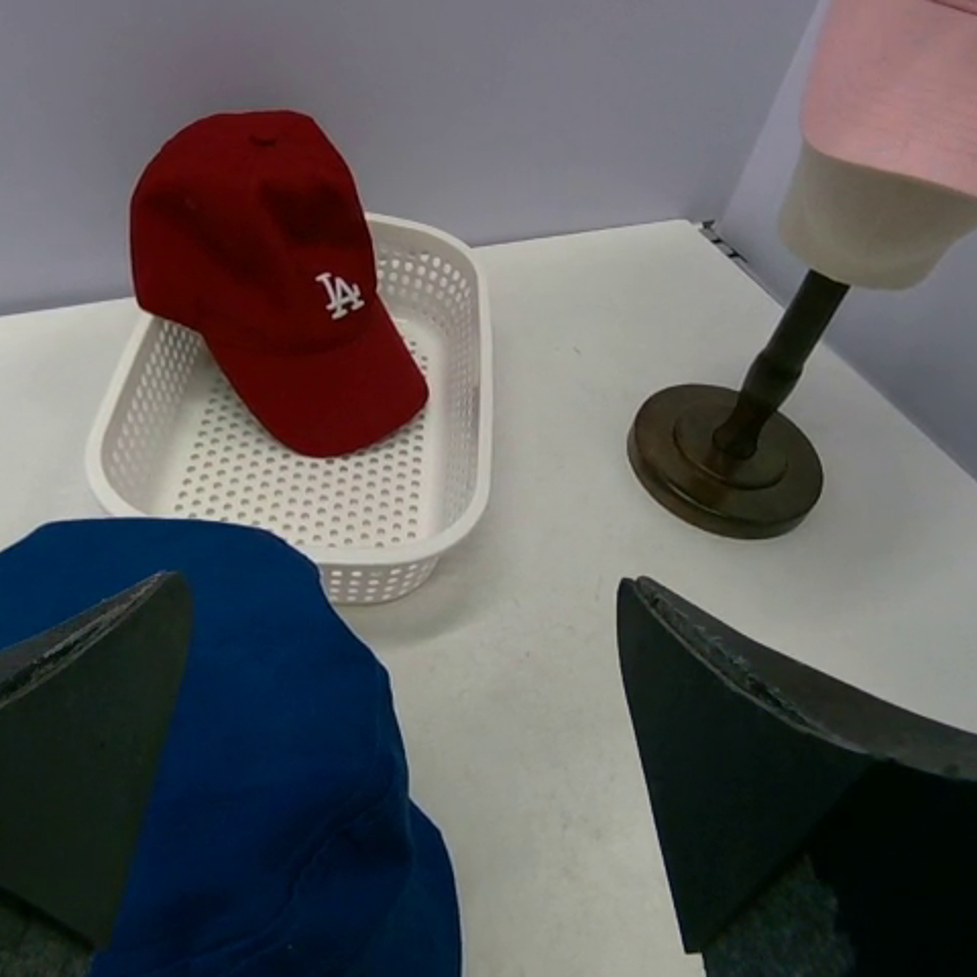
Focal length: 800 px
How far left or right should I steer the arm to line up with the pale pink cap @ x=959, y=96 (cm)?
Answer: right: 21.8 centimeters
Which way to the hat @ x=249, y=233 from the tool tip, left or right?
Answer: left
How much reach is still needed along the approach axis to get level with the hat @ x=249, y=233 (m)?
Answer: 0.379 meters
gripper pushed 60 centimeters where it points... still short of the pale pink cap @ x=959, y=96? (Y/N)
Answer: N
